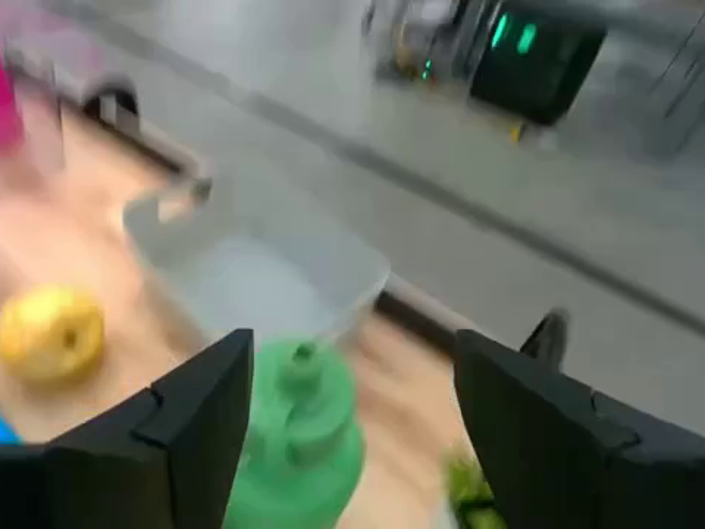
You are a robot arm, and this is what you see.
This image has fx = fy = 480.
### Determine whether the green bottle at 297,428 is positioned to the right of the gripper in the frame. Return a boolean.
False

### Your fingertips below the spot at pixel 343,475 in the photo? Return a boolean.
False.

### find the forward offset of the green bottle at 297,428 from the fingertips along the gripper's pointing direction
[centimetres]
About 4.4 cm along the axis.

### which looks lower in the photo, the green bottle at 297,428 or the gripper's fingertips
In the photo, the green bottle at 297,428 appears lower than the gripper's fingertips.

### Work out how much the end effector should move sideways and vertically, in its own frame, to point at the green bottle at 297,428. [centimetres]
The gripper should go 1.5 cm left and 5.9 cm down.

